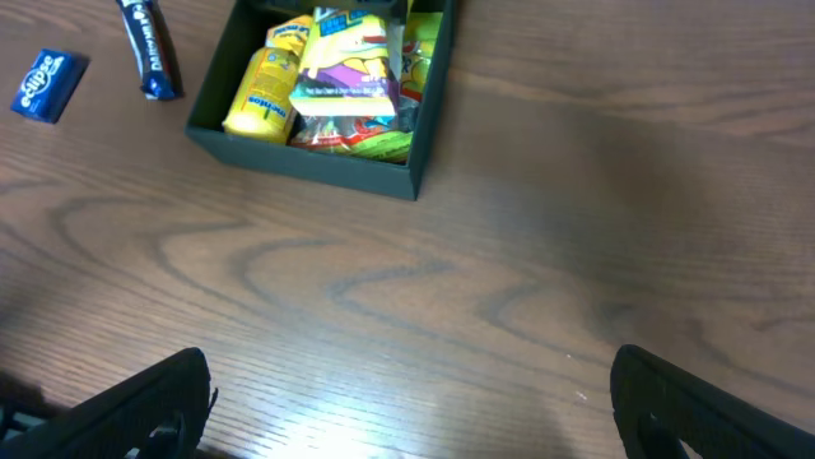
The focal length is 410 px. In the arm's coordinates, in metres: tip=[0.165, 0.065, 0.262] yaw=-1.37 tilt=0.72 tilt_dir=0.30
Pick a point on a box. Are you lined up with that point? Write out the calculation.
Box: at (369, 176)
Going straight down, the gripper lands at: (429, 358)
Error right in the picture ~ -0.049 m
Error up in the picture ~ 0.149 m
Picture right, in the arm's axes = (cos(yaw), sin(yaw)) = (cos(-1.37), sin(-1.37)) = (0.199, -0.980)
Picture up, in the arm's axes = (-sin(yaw), cos(yaw)) = (0.980, 0.199)
Move = error right * picture right + error up * picture up = -0.049 * (0.199, -0.980) + 0.149 * (0.980, 0.199) = (0.136, 0.078) m
New position = tip + move = (0.165, 0.065) + (0.136, 0.078) = (0.301, 0.143) m
Distance to move = sqrt(0.136**2 + 0.078**2) = 0.157 m
Lined up (within 0.02 m)? 0.157 >= 0.02, so no
